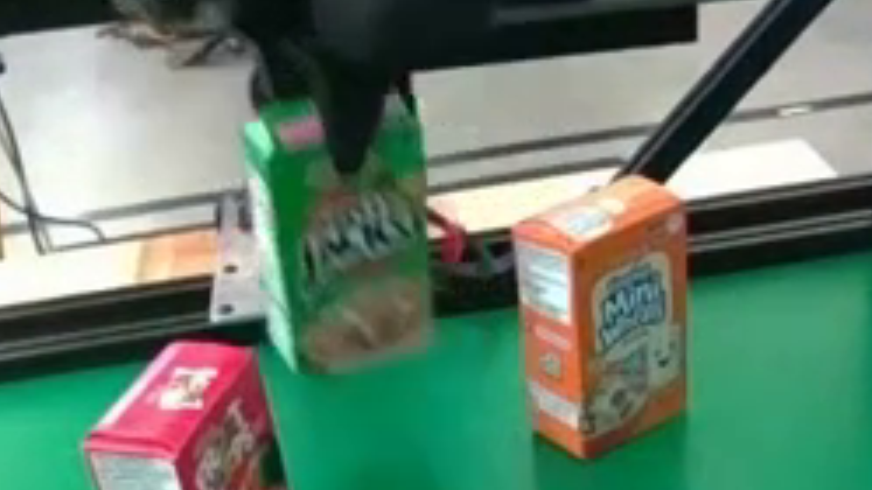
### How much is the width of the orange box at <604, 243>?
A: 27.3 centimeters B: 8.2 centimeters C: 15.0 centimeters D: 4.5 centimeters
B

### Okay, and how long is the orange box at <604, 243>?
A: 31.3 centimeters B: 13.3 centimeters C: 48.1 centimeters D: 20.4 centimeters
B

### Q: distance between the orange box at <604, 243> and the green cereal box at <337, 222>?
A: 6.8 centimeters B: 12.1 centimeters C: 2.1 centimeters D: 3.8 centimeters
B

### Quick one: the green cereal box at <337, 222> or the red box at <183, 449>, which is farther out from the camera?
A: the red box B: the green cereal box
B

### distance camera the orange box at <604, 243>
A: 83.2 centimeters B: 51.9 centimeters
B

